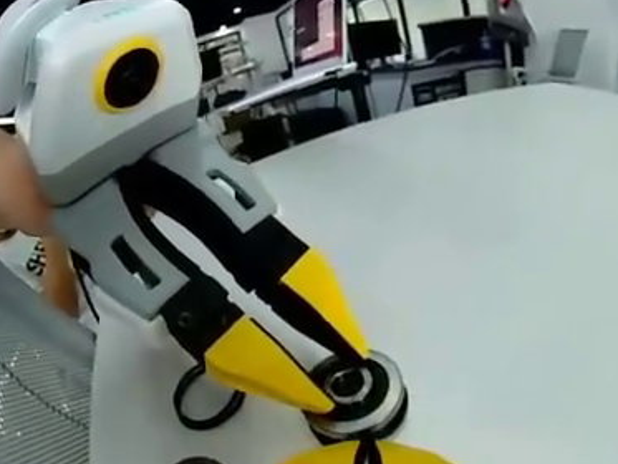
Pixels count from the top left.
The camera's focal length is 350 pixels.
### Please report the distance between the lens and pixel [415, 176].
34.7 centimeters

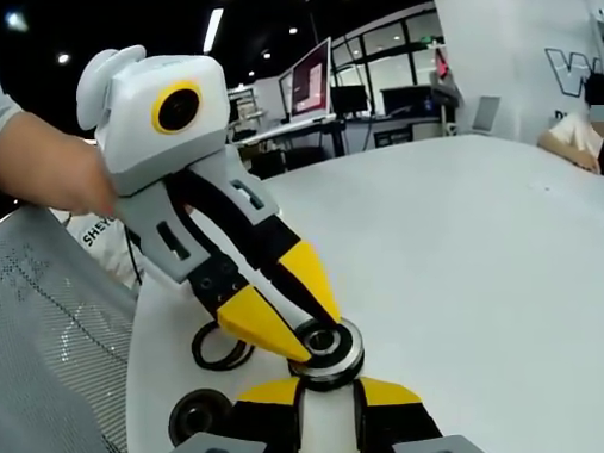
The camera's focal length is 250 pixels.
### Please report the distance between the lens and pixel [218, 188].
14.2 centimeters

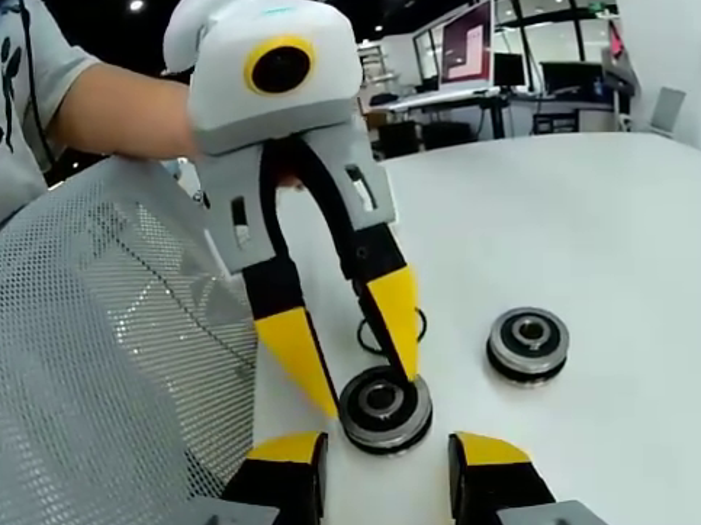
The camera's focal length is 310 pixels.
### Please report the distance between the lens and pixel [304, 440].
9.5 centimeters

